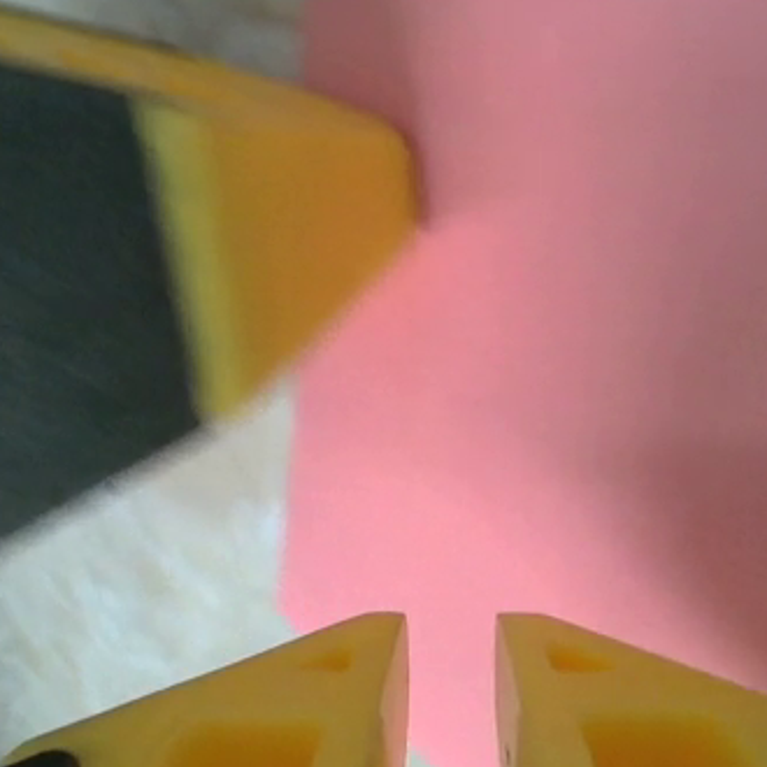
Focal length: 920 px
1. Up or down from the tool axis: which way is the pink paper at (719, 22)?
Up.
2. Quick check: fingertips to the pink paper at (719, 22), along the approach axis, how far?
Approximately 2.1cm.
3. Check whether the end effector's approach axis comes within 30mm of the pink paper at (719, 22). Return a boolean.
False
